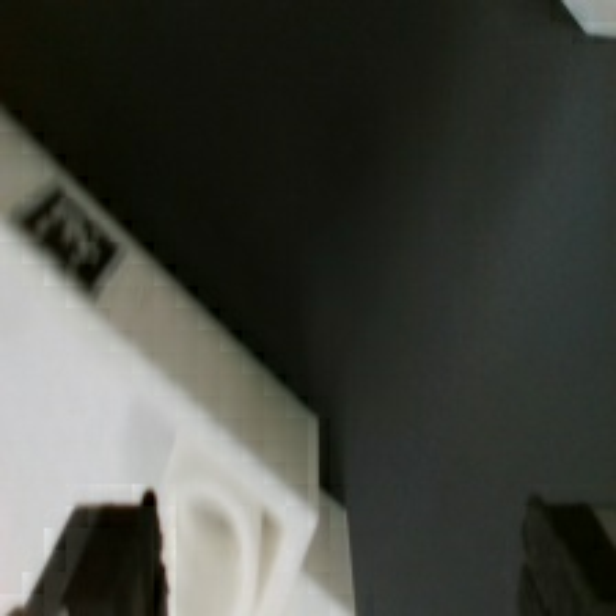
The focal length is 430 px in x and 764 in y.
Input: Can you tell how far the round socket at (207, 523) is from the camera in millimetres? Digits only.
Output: 136
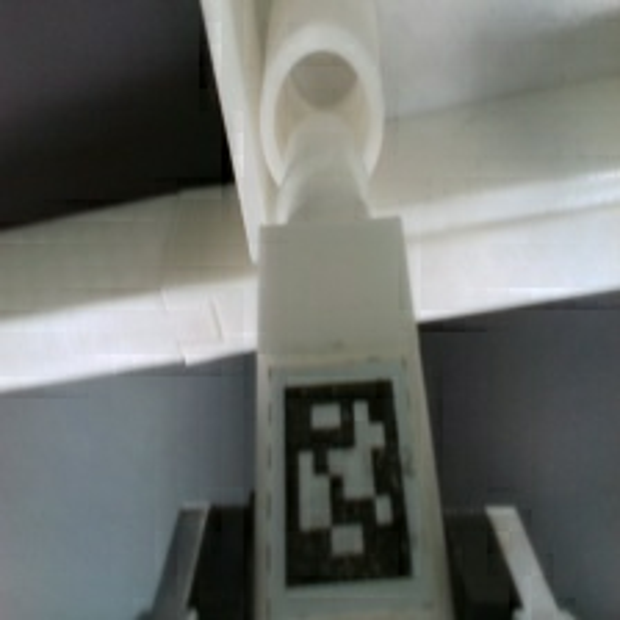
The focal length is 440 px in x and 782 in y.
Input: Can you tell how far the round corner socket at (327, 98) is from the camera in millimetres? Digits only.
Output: 129
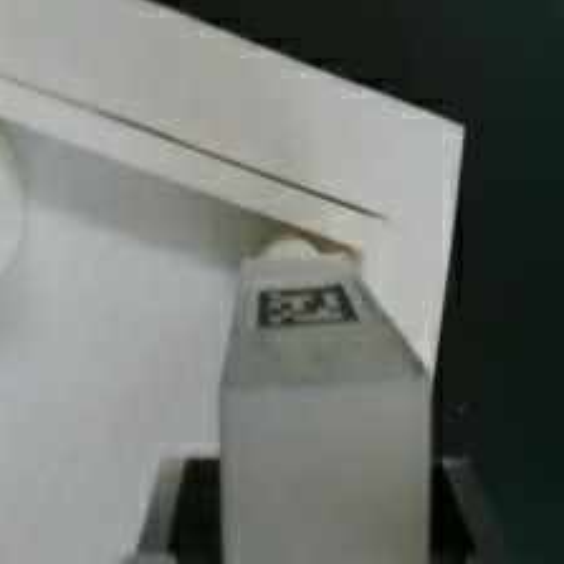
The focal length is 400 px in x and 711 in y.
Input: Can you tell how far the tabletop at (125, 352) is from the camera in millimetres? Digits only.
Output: 152
